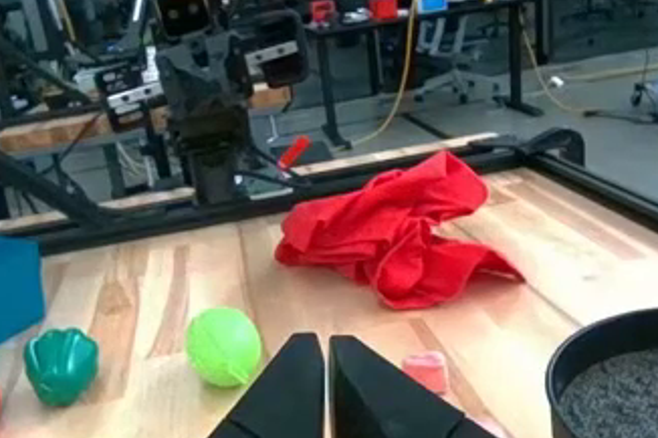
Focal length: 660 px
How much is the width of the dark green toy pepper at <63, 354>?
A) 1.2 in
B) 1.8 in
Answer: B) 1.8 in
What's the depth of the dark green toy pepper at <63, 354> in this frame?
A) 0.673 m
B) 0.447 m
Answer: B) 0.447 m
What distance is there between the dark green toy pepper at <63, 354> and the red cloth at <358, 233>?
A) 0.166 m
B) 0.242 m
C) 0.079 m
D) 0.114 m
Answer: B) 0.242 m
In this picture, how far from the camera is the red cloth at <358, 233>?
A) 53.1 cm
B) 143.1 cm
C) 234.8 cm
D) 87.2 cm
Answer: A) 53.1 cm
